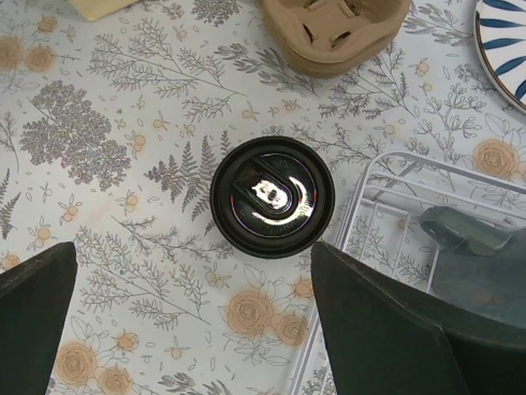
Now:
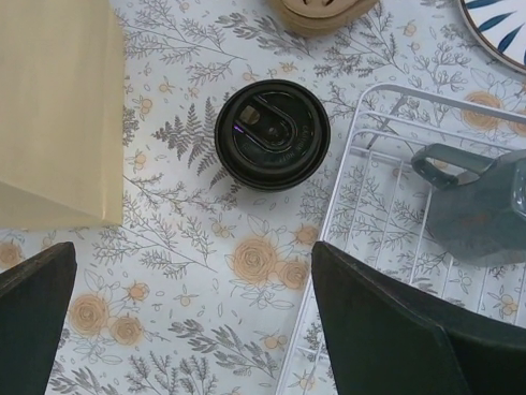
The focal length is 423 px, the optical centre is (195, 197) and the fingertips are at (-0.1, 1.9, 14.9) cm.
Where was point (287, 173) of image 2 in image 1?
[285, 243]
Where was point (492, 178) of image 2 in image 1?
[507, 254]
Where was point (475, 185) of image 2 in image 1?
[488, 258]
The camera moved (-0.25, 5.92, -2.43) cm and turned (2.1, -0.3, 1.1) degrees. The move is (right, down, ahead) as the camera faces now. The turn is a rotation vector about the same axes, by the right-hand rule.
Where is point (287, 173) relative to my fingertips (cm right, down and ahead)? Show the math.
Same point in image 1: (285, 243)
Lens distortion: small
With the camera's turn undone = (285, 243) rotated by (-2.1, 0.3, -1.1) degrees = (289, 257)
Disparity in y = 257 - 173 = 84 px
Pixels from centre = 257 - 197 = 60 px
Depth = (focal length * move down - pixels from centre * move ahead) / disparity = (423 * 5.92 - 60 * (-2.43)) / 84 = (2504.16 - (-145.8)) / 84 = 2649.96 / 84 = 31.5 cm
Right of the camera = (x - centre x) * depth / focal length = (287 - 195) * 31.5 / 423 = 6.9 cm
Down from the camera = (y - centre y) * depth / focal length = (173 - 197) * 31.5 / 423 = -1.8 cm
From the fingertips = (right, down, depth) - fingertips = (6.9, -1.8, 31.5) - (-0.1, 1.9, 14.9) = (7.0, -3.7, 16.6) cm
Would closing now pinch that exact spot? no
